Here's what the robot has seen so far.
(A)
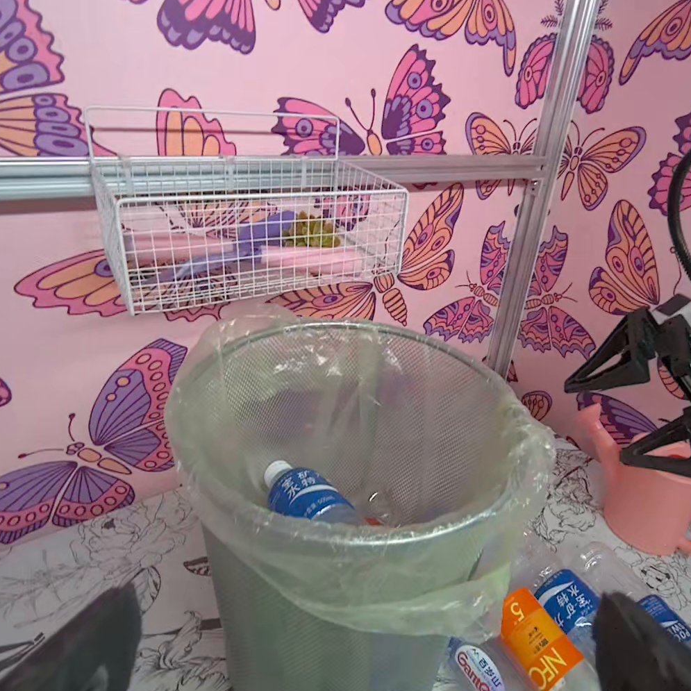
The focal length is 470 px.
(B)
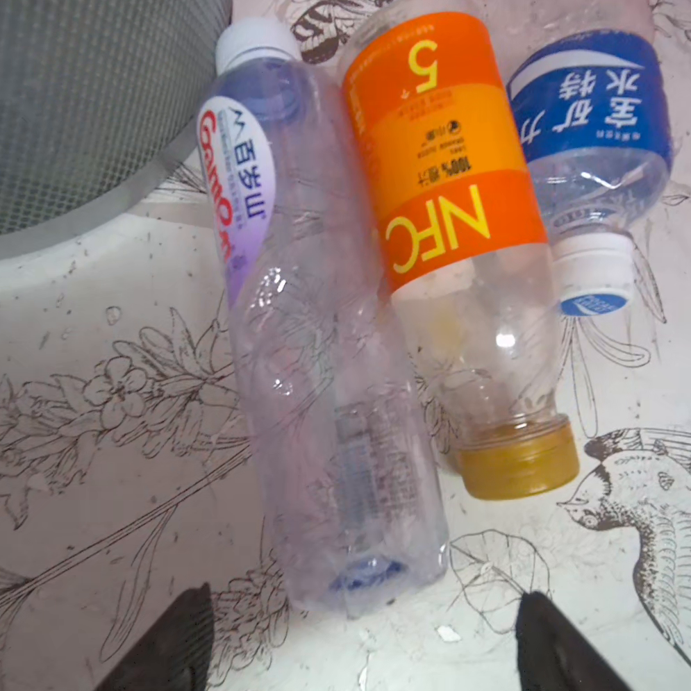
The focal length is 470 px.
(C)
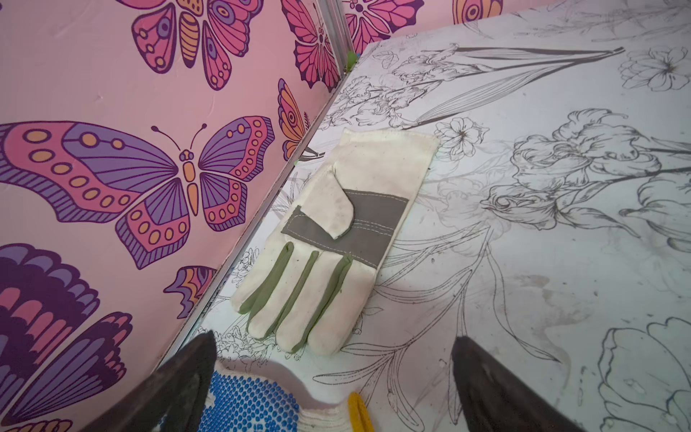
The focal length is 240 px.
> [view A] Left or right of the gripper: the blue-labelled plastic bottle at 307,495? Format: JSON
{"result": "left"}
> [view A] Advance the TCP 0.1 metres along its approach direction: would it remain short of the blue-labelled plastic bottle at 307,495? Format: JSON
{"result": true}
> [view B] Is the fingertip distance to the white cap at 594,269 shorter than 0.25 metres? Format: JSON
{"result": true}
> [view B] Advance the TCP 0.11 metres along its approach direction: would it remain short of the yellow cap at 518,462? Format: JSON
{"result": false}
